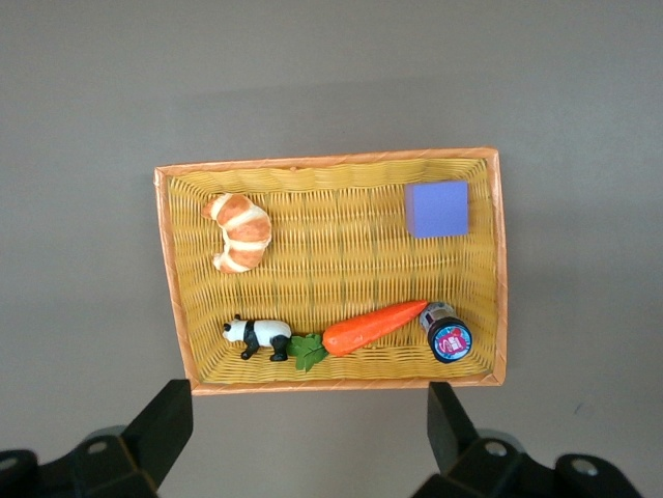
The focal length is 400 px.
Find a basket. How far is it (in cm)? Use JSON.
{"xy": [342, 259], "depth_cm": 53.0}
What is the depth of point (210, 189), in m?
0.51
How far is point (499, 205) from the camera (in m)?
0.45
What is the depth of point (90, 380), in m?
0.57
